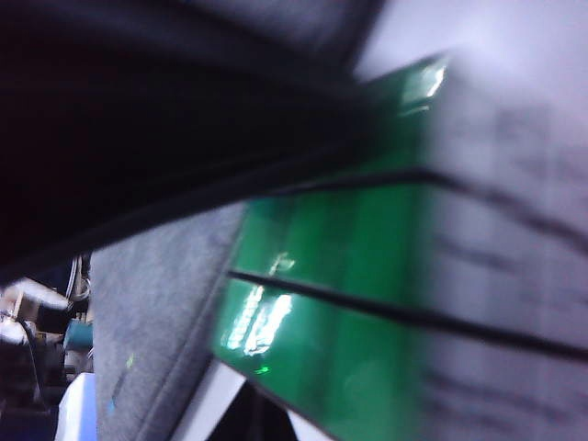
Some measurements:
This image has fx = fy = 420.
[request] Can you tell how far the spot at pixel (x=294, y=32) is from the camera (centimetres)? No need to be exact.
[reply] 20
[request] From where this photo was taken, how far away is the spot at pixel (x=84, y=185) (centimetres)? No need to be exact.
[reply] 8
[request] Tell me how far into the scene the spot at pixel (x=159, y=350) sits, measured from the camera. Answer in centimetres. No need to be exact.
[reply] 23
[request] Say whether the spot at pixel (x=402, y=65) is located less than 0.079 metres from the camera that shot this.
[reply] no
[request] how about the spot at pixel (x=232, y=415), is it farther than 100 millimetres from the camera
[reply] no
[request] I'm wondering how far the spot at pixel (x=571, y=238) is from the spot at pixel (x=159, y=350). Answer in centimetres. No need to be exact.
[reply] 20
